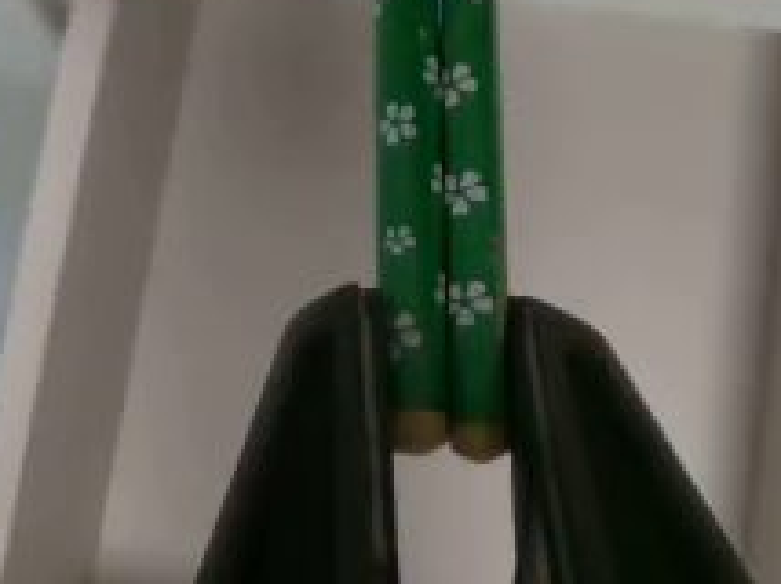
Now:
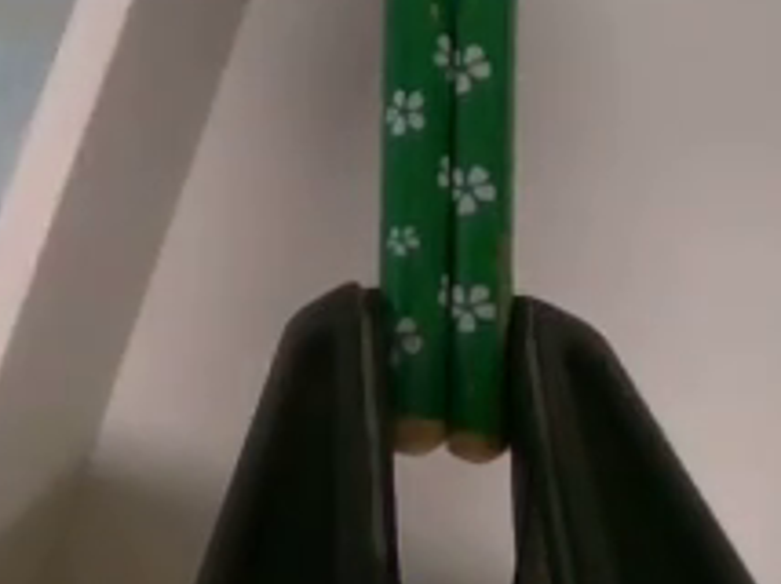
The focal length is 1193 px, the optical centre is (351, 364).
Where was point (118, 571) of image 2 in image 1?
out of view
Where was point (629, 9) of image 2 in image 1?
hidden
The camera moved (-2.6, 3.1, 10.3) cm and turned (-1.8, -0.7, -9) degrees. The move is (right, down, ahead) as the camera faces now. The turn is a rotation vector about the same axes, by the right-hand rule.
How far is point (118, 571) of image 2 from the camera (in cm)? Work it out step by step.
Match in image 1: out of view, so can't triangulate
Depth ≈ 49.6 cm
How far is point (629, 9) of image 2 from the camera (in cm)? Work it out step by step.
Match in image 1: hidden, so can't triangulate
Depth ≈ 52.8 cm
